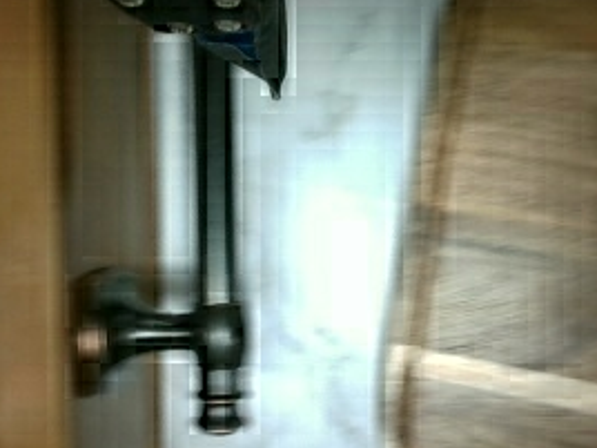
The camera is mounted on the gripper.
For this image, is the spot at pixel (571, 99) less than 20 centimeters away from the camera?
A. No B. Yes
A

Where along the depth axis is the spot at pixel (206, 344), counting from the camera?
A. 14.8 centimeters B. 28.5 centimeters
B

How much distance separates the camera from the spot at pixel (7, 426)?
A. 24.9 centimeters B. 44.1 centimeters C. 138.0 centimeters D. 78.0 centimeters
A

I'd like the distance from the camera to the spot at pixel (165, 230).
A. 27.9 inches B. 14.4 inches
B

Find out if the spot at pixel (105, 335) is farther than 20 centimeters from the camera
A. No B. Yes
B

